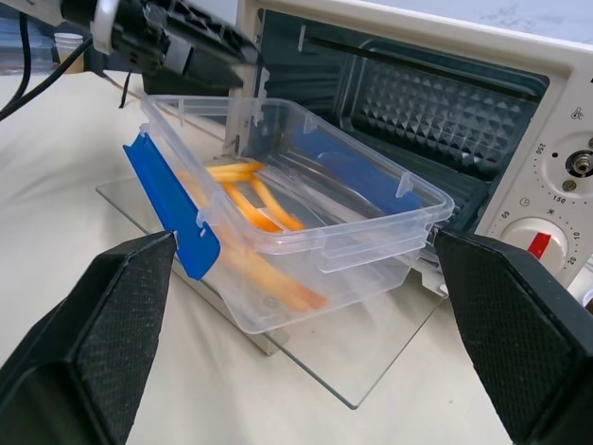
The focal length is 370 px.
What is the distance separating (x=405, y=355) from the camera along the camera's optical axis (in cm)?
25.1

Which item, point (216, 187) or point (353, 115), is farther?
point (353, 115)

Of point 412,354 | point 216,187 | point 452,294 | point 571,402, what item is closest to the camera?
point 571,402

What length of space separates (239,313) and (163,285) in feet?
0.373

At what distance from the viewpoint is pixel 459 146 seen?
1.446 feet

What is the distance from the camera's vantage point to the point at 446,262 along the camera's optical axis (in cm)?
9.6

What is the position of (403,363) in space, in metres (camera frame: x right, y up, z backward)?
(0.070, -0.092, -0.245)

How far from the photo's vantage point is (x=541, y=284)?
6.7 cm

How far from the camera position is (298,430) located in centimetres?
19.8

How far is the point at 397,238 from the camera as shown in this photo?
20.5 cm

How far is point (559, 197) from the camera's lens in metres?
0.232

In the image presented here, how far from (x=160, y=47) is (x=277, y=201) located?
0.475ft

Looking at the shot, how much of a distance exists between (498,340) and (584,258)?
0.208 m

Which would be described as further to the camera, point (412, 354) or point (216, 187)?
point (412, 354)

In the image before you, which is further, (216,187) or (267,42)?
(267,42)

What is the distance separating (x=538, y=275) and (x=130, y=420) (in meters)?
0.081

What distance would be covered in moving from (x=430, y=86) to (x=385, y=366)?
335mm

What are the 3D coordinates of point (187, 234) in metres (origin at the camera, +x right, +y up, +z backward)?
(-0.056, -0.006, -0.191)

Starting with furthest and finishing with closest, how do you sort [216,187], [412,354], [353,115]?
[353,115] → [412,354] → [216,187]

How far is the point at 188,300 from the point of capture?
26.9 centimetres

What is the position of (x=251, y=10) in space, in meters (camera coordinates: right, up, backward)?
(-0.038, 0.175, -0.306)

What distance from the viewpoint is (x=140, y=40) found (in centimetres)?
24.6

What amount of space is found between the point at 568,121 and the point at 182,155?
0.738 ft
